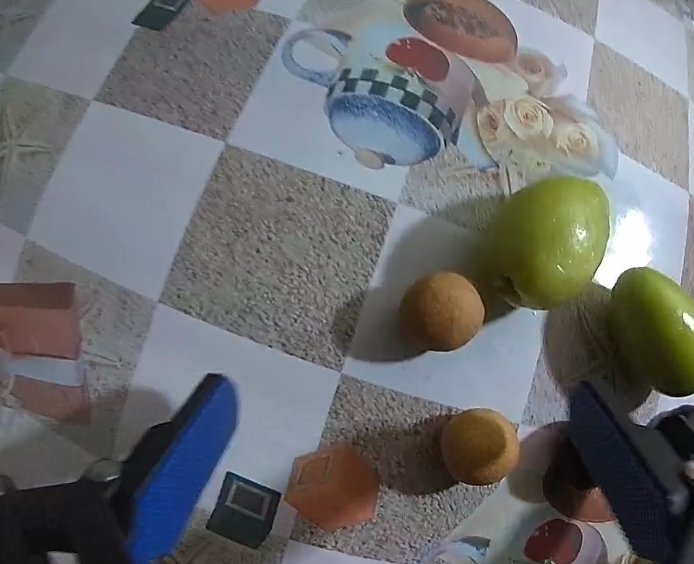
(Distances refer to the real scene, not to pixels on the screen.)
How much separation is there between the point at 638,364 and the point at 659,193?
85 millimetres

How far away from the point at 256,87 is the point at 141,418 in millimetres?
127

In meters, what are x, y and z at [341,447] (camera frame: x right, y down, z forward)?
(-0.003, 0.055, 0.141)

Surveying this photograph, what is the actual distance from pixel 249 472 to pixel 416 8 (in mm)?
195

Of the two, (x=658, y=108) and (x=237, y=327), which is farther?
(x=658, y=108)

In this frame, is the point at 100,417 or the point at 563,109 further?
the point at 563,109

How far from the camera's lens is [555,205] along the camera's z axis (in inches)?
4.86

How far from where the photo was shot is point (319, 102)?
0.517 ft

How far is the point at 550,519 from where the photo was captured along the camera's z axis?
0.141m

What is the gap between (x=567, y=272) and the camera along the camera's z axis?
0.121 m

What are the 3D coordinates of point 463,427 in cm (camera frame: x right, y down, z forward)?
(3.5, 4.5, 12.9)

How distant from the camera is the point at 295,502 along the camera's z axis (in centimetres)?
13.6

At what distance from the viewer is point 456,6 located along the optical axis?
0.552 feet

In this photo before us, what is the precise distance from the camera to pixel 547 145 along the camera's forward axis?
6.35 inches

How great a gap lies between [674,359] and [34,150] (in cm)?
26.0

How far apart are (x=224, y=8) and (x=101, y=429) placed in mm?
173

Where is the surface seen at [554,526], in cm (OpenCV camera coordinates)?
(7.7, 9.7, 14.0)

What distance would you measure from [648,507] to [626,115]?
0.178m

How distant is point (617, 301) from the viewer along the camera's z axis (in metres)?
0.138

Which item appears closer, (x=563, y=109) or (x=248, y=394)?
(x=248, y=394)

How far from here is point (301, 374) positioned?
14.4 centimetres
